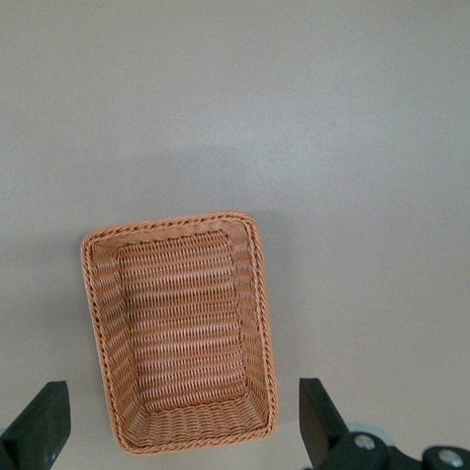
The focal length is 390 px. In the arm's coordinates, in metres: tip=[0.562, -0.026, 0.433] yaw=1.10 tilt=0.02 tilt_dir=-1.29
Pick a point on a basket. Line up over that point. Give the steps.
Basket: at (175, 285)
Spot straight below the gripper: (205, 246)
Error right in the image: about -0.046 m
Error up in the image: about -0.058 m
Image right, in the arm's axes = (cos(yaw), sin(yaw)) = (cos(1.10), sin(1.10)) = (0.454, 0.891)
Image up, in the arm's axes = (-sin(yaw), cos(yaw)) = (-0.891, 0.454)
Move = error right * image right + error up * image up = -0.046 * (0.454, 0.891) + (-0.058) * (-0.891, 0.454) = (0.031, -0.067) m
Goal = tip + move = (0.562, -0.026) + (0.031, -0.067) = (0.593, -0.093) m
Length of the move = sqrt(0.031^2 + (-0.067)^2) = 0.074 m
Lined up before the move (within 0.02 m)? 0.074 >= 0.02, so no
